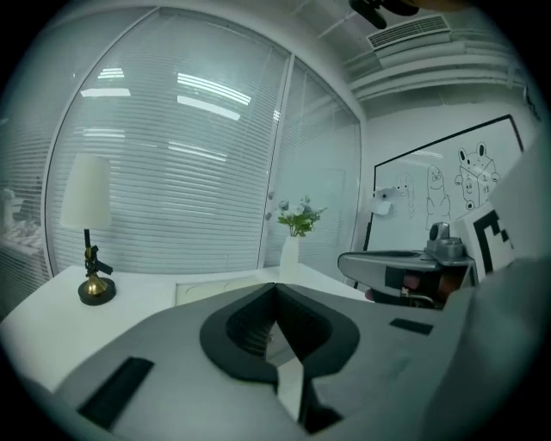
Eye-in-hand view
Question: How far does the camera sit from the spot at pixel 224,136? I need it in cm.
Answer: Depth: 50.3 cm.

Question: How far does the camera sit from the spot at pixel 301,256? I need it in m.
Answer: 0.850 m, roughly.

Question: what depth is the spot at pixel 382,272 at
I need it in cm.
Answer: Around 8.7 cm.

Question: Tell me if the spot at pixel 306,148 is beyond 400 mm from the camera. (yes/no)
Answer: Yes.

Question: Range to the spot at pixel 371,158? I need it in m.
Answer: Estimated at 1.327 m.

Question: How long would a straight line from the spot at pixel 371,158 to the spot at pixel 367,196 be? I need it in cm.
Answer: Looks like 55.3 cm.

